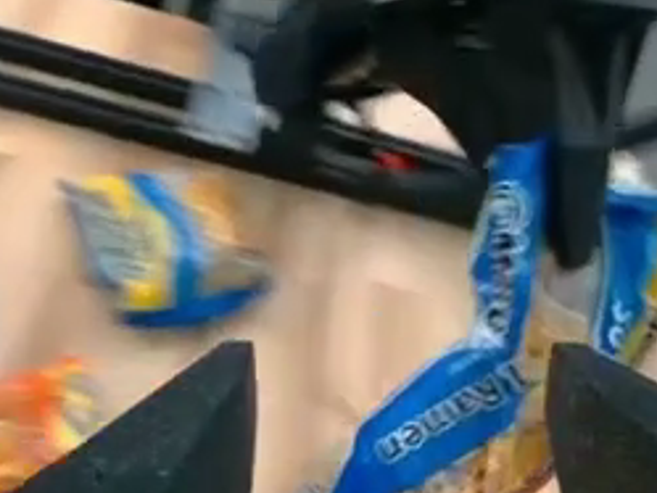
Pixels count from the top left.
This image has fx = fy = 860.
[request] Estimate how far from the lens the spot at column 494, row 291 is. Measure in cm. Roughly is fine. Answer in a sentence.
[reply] Along the camera's viewing axis, the spot at column 494, row 291 is 23 cm out.
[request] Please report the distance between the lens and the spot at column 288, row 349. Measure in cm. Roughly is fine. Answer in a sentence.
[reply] The estimated depth of the spot at column 288, row 349 from the camera is 60 cm.
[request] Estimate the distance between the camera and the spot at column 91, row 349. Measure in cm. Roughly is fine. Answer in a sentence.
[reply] Measured from the camera, the spot at column 91, row 349 is 56 cm away.
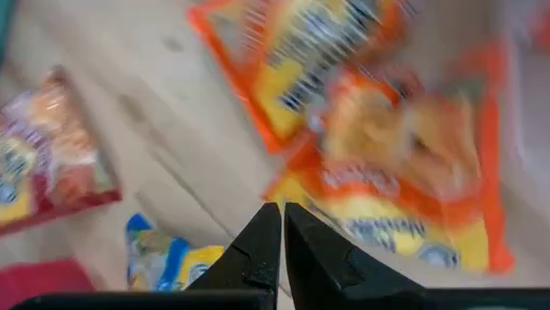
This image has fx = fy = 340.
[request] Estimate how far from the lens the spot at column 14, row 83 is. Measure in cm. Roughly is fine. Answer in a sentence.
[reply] Along the camera's viewing axis, the spot at column 14, row 83 is 35 cm out.
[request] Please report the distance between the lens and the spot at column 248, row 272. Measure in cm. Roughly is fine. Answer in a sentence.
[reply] The estimated depth of the spot at column 248, row 272 from the camera is 6 cm.
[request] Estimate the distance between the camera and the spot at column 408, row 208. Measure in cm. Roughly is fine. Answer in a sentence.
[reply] Measured from the camera, the spot at column 408, row 208 is 17 cm away.
